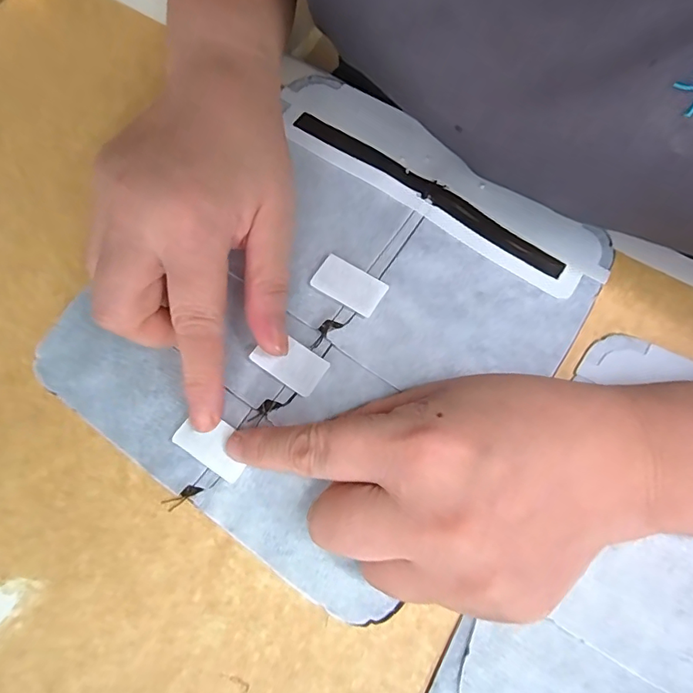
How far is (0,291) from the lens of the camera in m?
0.227

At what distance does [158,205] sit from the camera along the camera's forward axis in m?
0.174

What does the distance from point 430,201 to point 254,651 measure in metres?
0.213

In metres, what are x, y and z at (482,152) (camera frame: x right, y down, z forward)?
(0.058, -0.083, 0.202)

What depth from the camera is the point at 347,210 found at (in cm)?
23.8

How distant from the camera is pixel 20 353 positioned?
21.7 centimetres

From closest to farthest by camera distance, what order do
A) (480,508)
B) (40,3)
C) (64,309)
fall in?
(480,508), (64,309), (40,3)

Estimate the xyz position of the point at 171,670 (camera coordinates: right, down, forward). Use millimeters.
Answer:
(-66, 123, 179)

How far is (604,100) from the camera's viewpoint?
0.164 metres

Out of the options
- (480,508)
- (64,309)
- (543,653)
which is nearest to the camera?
(480,508)

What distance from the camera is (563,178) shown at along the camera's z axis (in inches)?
7.41

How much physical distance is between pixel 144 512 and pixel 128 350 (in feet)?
0.237

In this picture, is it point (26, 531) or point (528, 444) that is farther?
point (26, 531)

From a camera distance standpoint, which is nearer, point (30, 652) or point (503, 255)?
point (30, 652)

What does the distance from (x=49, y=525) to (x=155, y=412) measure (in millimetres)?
61

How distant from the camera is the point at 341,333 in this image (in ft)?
0.705

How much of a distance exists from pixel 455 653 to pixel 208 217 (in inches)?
7.40

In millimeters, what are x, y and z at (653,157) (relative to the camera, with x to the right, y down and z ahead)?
(108, -66, 166)

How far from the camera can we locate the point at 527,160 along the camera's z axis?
0.627 ft

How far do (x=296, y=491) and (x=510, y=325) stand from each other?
4.85 inches

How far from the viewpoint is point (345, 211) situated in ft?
0.779

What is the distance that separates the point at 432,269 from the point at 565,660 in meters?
0.167

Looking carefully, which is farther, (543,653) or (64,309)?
(64,309)
